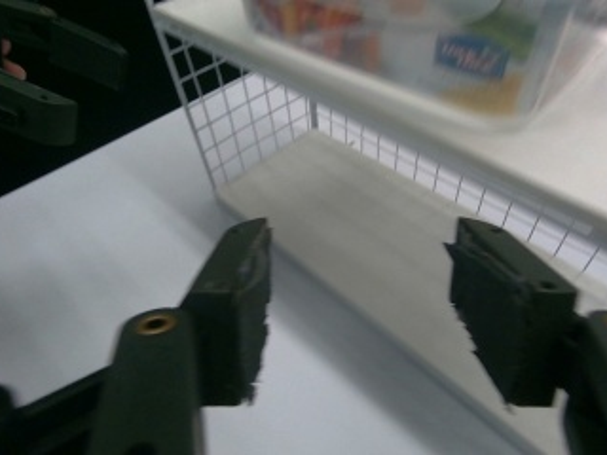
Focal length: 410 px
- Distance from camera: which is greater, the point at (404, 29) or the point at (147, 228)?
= point at (147, 228)
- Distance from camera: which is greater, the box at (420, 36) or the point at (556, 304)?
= box at (420, 36)
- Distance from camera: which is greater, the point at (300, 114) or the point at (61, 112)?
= point at (300, 114)
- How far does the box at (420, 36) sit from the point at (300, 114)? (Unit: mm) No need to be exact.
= 395
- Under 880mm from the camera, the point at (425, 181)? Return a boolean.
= True
